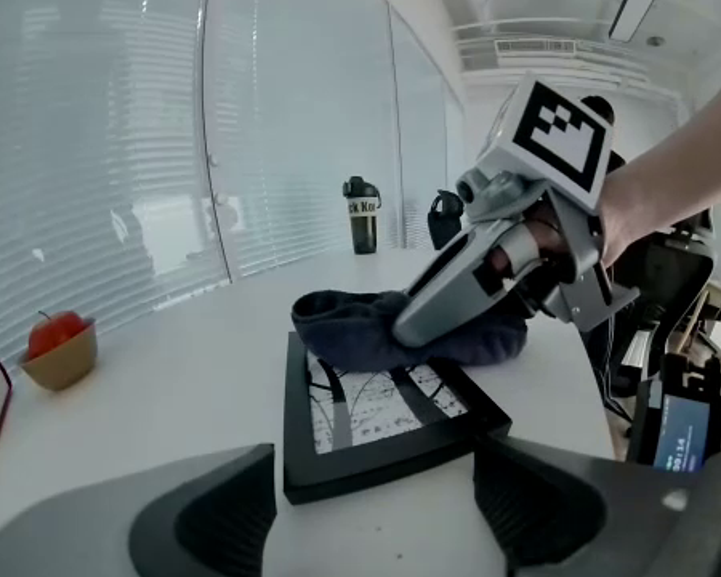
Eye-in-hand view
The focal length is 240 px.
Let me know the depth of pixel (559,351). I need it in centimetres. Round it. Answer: It's about 18 centimetres away.
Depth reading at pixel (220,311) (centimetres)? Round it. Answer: Depth: 36 centimetres.
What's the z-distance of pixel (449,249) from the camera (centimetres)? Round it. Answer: Looks like 19 centimetres.
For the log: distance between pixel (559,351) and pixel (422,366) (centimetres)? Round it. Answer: The distance is about 14 centimetres.
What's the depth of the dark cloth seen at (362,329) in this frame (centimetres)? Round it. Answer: Looks like 16 centimetres.
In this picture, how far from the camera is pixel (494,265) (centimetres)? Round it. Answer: Depth: 13 centimetres.
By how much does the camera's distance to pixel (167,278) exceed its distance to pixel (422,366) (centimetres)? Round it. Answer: 29 centimetres more distance.
